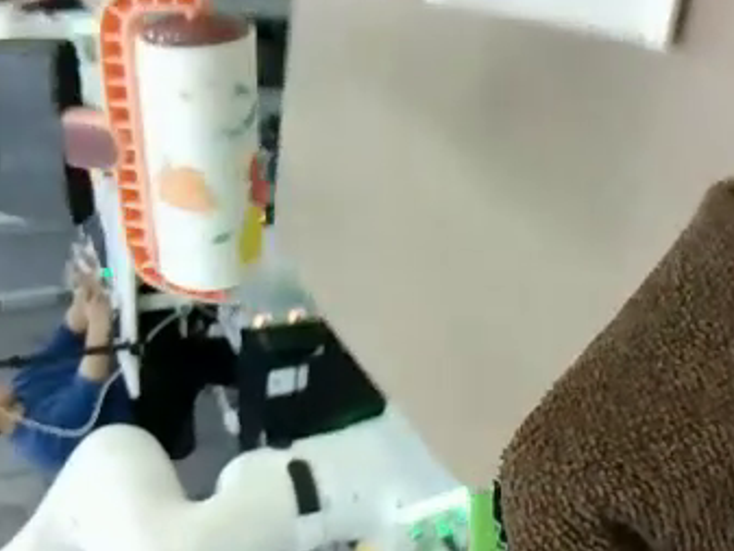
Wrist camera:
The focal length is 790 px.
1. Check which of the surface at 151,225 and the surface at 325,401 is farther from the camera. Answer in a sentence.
In terms of distance to the camera, between the surface at 151,225 and the surface at 325,401 the larger belongs to the surface at 325,401.
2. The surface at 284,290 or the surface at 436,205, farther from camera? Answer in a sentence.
Given the surface at 284,290 and the surface at 436,205, the farther one from the lens is the surface at 284,290.
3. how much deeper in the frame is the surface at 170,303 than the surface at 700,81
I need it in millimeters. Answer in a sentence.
Taking the surface at 700,81 as the reference, the surface at 170,303 is farther away by 1903 millimeters.
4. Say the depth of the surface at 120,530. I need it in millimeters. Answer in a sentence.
In this image, the depth of the surface at 120,530 is roughly 647 millimeters.
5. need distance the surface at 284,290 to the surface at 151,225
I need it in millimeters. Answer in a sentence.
A straight line from the surface at 284,290 to the surface at 151,225 would be 2057 millimeters long.
